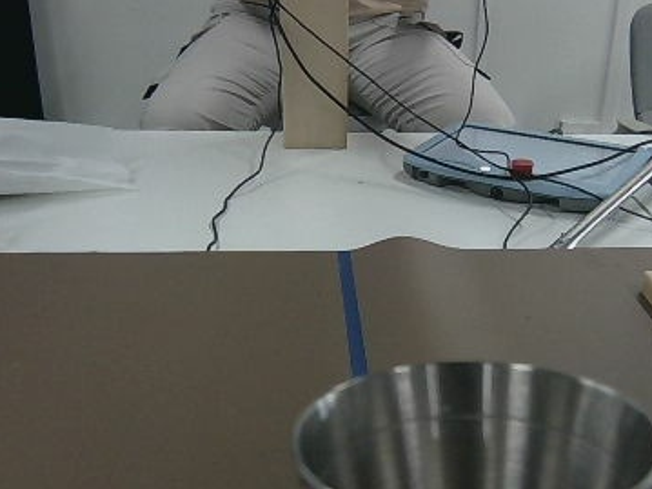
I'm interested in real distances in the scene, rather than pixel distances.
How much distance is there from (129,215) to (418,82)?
669mm

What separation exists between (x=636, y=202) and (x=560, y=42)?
161.5 centimetres

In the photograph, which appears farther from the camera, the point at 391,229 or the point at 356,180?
the point at 356,180

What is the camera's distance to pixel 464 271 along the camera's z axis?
0.630 metres

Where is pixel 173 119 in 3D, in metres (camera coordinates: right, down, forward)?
(-0.243, -0.201, 1.389)

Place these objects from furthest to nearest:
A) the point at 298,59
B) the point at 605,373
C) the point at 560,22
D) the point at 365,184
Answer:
1. the point at 560,22
2. the point at 298,59
3. the point at 365,184
4. the point at 605,373

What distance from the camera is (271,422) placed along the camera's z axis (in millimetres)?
460

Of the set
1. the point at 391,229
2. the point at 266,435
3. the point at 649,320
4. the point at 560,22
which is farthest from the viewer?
the point at 560,22

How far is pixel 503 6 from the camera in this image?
248.5 cm

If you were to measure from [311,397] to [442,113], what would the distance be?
1.037 m

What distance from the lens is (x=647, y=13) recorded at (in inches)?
75.52

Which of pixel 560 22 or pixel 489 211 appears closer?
pixel 489 211

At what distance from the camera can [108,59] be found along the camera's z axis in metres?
2.464

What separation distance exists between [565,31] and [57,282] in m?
2.225

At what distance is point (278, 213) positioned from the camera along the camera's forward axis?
3.350 feet

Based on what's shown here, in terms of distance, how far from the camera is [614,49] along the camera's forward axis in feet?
8.376

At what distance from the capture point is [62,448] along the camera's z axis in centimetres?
44.3

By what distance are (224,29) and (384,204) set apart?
2.116 feet

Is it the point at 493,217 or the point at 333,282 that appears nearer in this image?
the point at 333,282

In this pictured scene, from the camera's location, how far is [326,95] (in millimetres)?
1221

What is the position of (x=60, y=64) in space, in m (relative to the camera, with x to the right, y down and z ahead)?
(-0.739, -0.504, 2.458)

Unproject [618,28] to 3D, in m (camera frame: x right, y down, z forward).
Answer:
(0.893, -0.662, 2.529)

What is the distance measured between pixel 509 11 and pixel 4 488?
2.338 meters
